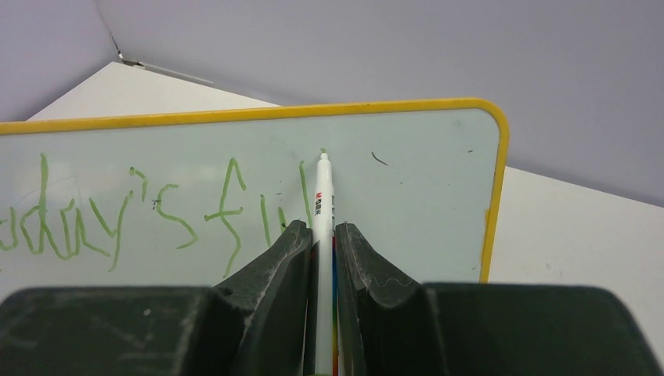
[request] i need the depth for the surface at (x=420, y=186)
Roughly is fine. Answer in a sentence.
[reply] It's 21cm away.
[request] How far does the surface at (x=576, y=68) lie from the point of view of this shot? Roughly is fine. Tell me briefly.
[reply] Approximately 42cm.
[request] Does the surface at (x=440, y=111) fall at a range of less than 11cm from the camera?
[reply] nope
